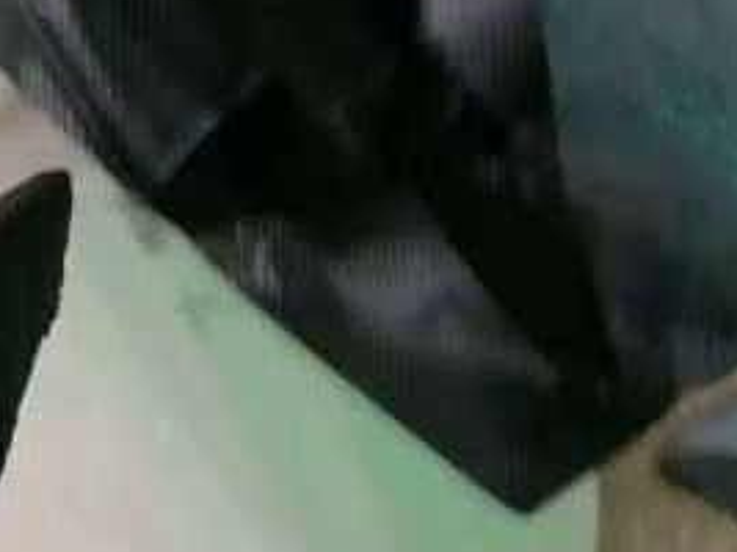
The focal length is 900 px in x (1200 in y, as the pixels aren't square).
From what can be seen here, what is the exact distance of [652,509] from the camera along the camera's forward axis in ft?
1.182

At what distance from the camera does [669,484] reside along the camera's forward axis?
14.31 inches

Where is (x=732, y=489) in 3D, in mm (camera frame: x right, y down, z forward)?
(139, 61, 349)

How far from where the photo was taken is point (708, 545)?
346mm

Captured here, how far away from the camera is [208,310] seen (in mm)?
182

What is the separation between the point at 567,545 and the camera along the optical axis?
0.320 metres

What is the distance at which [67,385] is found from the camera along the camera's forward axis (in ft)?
0.600

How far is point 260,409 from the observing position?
202mm

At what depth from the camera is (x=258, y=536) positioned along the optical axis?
0.223m

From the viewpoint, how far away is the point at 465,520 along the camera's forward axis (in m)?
0.260
